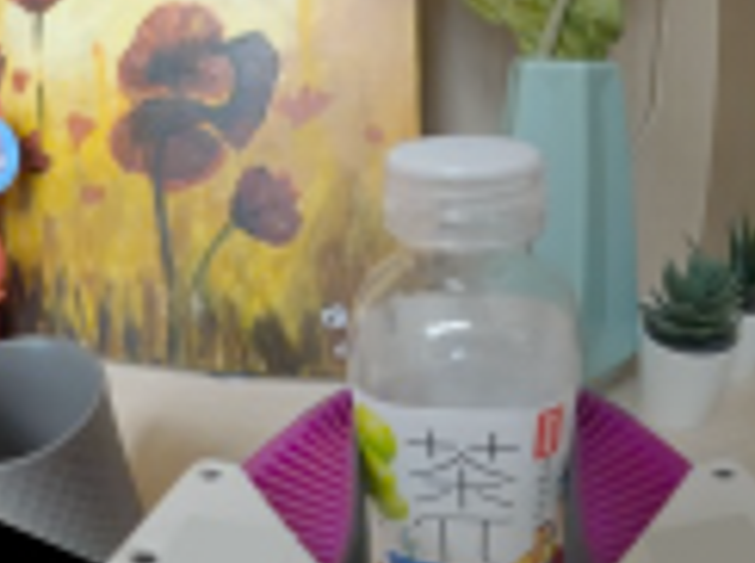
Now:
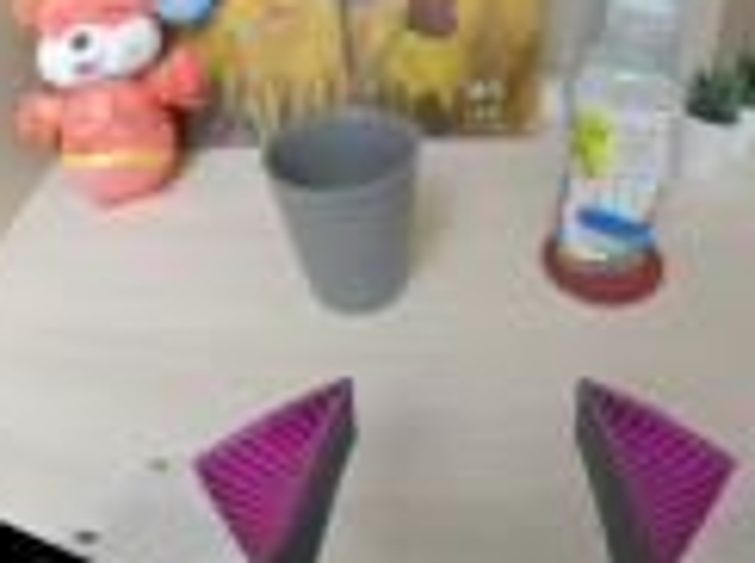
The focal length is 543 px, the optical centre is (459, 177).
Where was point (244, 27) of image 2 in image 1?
[61, 210]
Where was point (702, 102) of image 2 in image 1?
[671, 318]
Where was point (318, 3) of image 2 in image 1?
[132, 185]
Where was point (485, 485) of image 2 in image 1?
out of view
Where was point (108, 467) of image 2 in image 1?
out of view
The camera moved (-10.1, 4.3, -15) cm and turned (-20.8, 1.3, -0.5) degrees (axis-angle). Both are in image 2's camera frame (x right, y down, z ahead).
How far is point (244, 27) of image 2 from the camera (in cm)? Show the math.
Same point in image 1: (61, 210)
Lens distortion: too large to triangulate
Depth ≈ 43.7 cm
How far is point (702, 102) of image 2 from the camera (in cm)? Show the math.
Same point in image 1: (671, 318)
Lens distortion: too large to triangulate
Depth ≈ 43.9 cm
